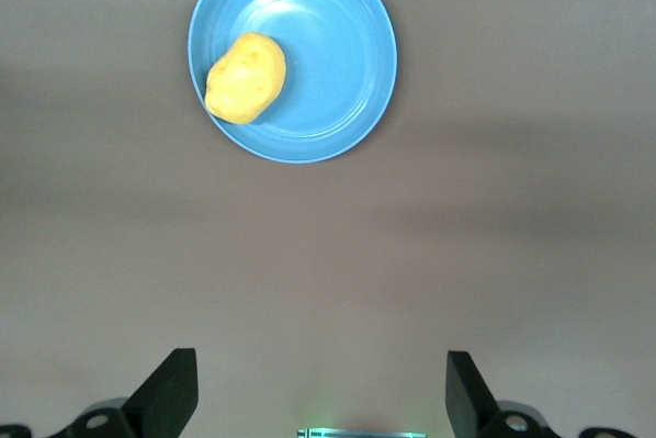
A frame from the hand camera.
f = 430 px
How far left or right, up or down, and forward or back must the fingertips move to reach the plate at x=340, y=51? 0.0 cm to the right; 18.2 cm up; 27.9 cm forward.
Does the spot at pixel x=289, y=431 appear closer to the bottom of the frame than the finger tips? Yes.
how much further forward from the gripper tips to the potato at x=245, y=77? 24.3 cm.
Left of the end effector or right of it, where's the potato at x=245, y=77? Left.
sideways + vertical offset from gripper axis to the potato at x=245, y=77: 8.6 cm to the left; 15.0 cm up.
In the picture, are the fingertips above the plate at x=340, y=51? No.
